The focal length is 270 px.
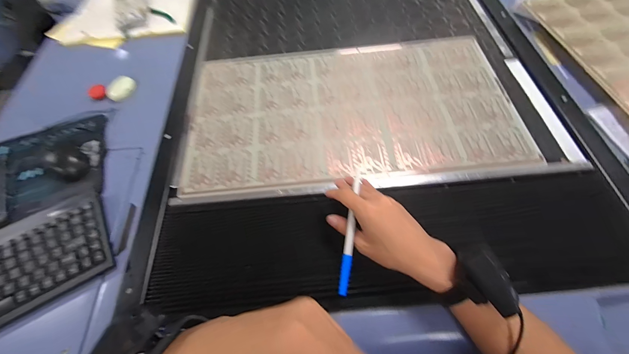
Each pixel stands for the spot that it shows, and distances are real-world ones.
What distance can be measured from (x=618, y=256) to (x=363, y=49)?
56.7cm

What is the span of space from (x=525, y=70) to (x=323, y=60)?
419mm

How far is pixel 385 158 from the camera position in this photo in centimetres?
48.0

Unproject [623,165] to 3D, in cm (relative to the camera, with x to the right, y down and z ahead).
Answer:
(50.1, -1.8, 44.3)

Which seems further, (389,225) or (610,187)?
(610,187)

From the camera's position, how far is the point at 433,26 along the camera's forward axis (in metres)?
0.646

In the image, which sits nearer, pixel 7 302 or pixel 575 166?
pixel 7 302

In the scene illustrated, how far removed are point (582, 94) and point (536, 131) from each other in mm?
130

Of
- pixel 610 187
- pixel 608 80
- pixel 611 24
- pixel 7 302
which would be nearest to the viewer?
pixel 7 302

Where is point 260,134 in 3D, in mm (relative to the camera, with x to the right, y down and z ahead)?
(-102, -80, 518)

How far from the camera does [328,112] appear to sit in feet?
1.761

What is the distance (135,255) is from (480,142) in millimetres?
599

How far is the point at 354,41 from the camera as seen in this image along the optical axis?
64.2 cm

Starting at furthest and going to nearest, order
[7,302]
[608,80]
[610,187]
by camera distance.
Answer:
[608,80], [610,187], [7,302]

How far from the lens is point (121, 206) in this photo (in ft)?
1.494

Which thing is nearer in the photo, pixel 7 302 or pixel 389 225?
pixel 389 225

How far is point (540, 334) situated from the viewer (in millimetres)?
304

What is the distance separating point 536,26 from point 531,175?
14.64 inches

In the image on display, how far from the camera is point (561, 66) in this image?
0.552 meters

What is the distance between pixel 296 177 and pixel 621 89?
1.964 feet

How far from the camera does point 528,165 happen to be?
45.8 cm

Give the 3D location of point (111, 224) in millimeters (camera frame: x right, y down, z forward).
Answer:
(-322, 75, 434)

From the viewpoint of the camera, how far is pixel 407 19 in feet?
2.184
